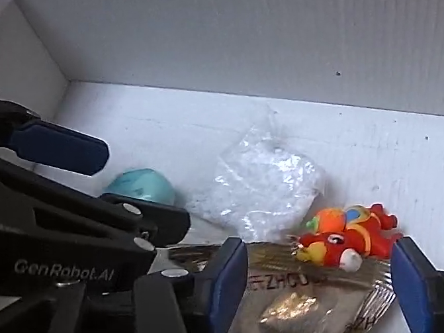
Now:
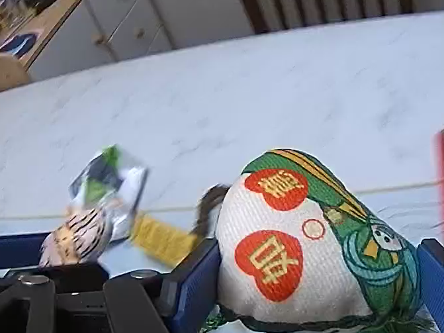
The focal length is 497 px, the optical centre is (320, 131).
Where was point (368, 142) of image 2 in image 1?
out of view
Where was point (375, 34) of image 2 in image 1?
out of view
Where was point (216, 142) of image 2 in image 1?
out of view
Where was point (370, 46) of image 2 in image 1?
out of view
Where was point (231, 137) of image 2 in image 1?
out of view
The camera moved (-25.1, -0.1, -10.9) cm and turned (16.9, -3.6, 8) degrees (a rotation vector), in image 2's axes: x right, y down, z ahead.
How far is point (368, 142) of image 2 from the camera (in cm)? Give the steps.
In image 1: out of view, so can't triangulate
Depth by eye ≈ 50.0 cm
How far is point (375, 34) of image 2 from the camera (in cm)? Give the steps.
In image 1: out of view, so can't triangulate
Depth by eye ≈ 63.8 cm
